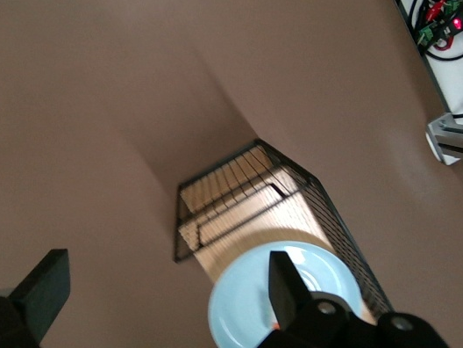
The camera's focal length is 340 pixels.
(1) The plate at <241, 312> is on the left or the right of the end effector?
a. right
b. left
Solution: a.
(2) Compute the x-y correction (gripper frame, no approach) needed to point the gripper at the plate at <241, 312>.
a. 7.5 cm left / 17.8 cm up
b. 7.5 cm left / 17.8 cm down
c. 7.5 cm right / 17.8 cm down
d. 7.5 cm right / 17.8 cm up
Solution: c.
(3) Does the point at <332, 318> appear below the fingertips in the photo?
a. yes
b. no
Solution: a.
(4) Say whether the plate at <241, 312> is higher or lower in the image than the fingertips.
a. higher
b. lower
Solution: b.
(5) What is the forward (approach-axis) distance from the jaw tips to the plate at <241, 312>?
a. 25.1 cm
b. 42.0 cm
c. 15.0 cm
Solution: a.
